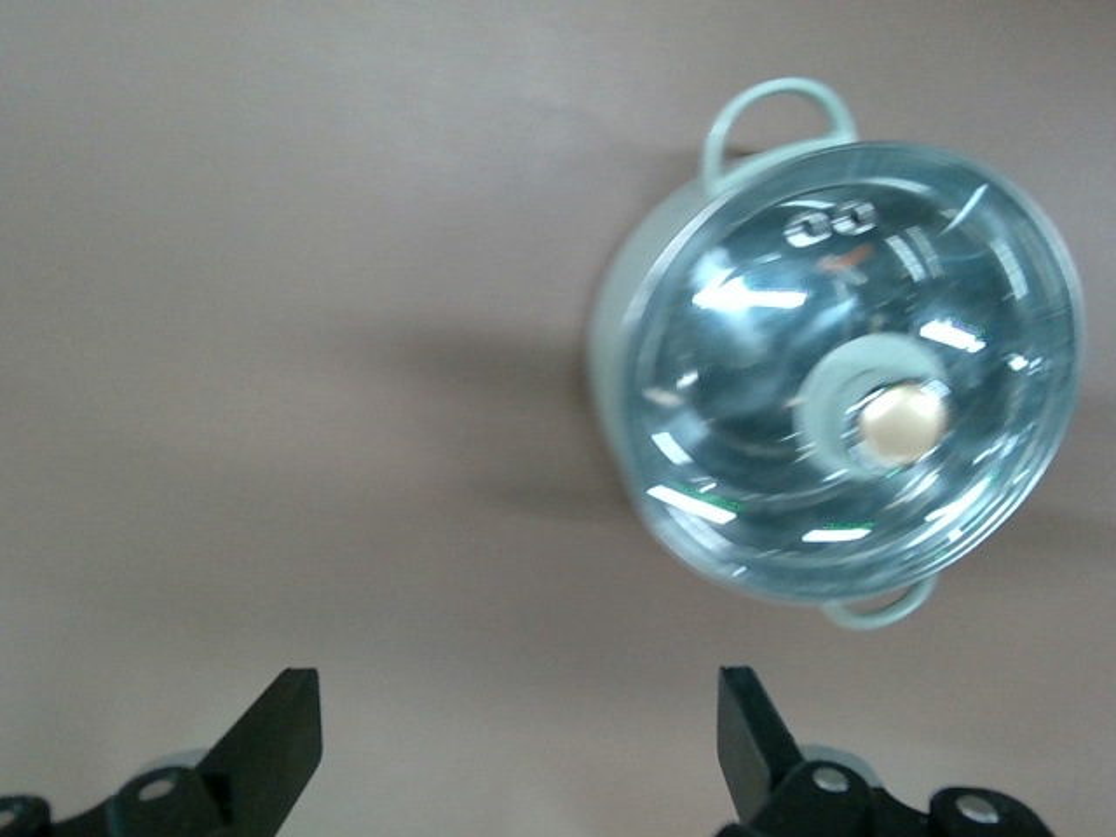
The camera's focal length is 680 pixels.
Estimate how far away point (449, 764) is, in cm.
57.1
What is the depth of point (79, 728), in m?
0.543
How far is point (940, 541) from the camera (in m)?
0.391
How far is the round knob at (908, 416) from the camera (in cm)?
28.8
